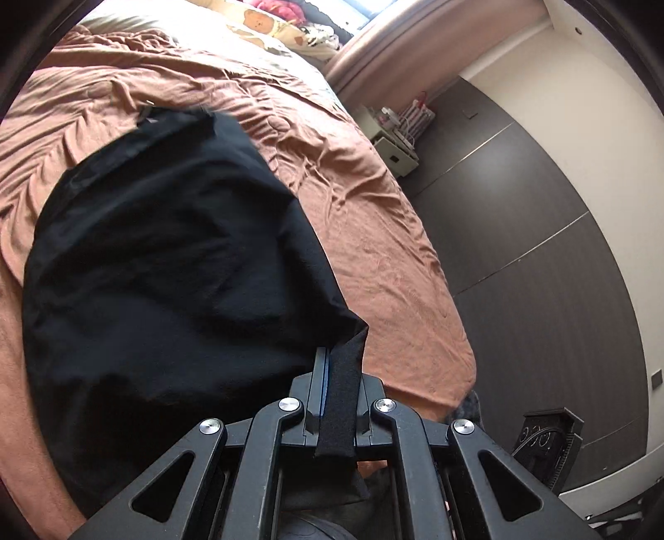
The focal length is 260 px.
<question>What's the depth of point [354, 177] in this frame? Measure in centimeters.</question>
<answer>52.7 cm or so.</answer>
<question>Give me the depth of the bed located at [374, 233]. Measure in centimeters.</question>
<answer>Close to 48.2 cm.</answer>
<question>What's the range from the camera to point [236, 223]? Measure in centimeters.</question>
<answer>It's roughly 15.8 cm from the lens.</answer>
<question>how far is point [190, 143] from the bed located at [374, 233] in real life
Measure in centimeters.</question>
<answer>I'd say 37.8 cm.</answer>
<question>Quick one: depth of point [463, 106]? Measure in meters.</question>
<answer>The depth is 1.229 m.</answer>
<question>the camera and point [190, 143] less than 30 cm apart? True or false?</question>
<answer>True.</answer>
